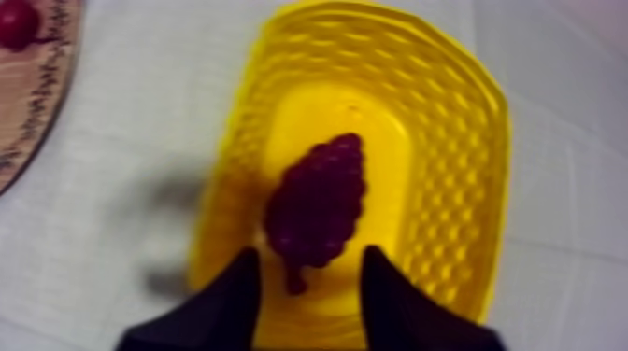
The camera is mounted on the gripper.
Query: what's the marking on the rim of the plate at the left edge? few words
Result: dark speckled decorative band
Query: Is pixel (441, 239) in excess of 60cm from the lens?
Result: No
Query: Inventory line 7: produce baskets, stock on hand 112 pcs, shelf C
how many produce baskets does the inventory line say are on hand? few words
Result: 112 pcs
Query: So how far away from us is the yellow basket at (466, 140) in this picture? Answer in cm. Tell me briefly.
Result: 26.8cm.
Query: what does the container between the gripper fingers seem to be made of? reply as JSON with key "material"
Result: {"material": "plastic"}
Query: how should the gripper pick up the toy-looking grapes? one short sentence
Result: Close the fingers gently around the middle of the bunch and lift it straight up.
